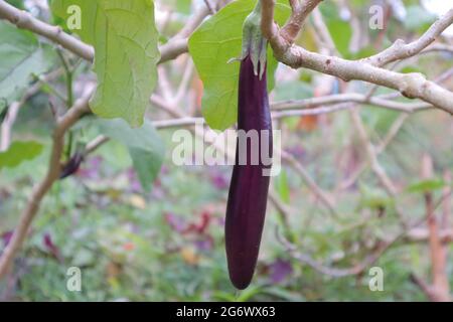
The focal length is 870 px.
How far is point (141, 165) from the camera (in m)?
1.003
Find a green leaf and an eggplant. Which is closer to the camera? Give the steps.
Green leaf: at (138, 147), depth: about 96.9 cm
Eggplant: at (249, 172), depth: about 69.9 cm
Comparison: 69.9 < 96.9
Answer: eggplant
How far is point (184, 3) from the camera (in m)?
1.446
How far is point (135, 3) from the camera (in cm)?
74.1
